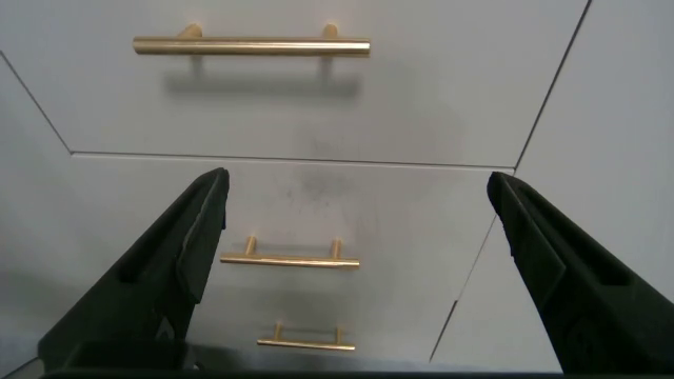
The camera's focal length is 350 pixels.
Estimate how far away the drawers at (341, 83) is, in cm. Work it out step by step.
Physical size ~ 39.2 cm
Opposite edges: (23, 83), (549, 83)
Size in pixels = 549 - 23 = 526 px
Depth = focal length * physical size / size in pixels = 350 * 39.2 / 526 = 26.1 cm
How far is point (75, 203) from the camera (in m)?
0.350
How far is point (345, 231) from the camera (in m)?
0.371
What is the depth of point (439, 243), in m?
0.387
